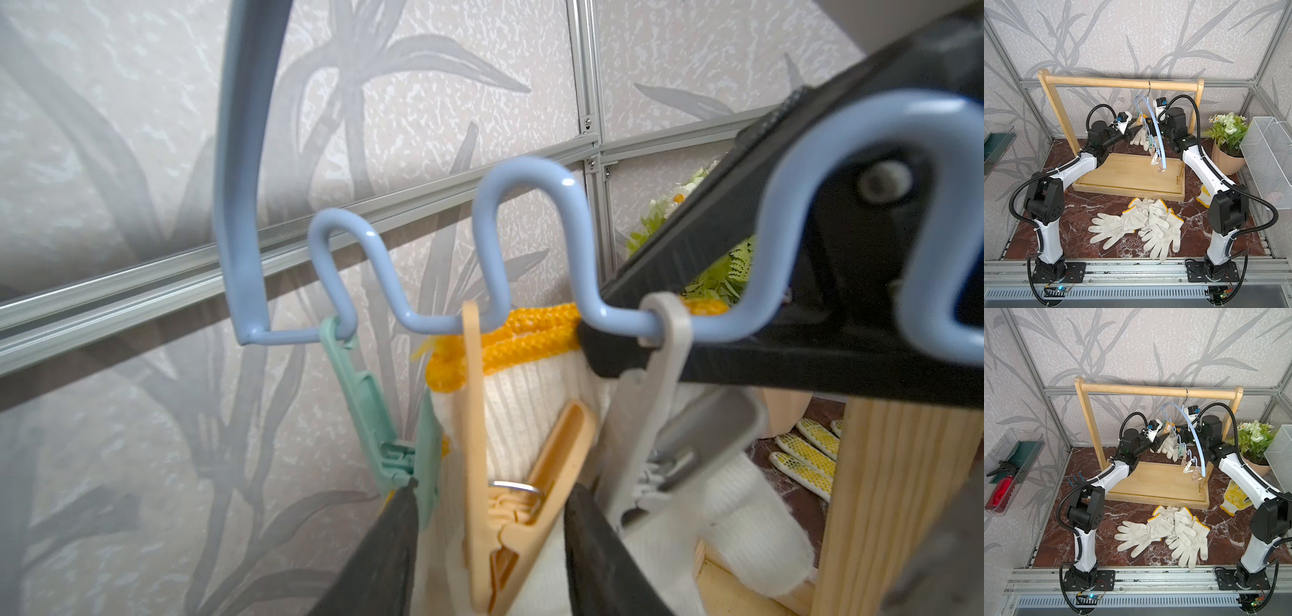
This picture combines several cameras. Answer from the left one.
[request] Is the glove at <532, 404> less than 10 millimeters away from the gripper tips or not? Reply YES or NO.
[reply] NO
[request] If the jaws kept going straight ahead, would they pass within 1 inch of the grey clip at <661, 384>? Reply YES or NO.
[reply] NO
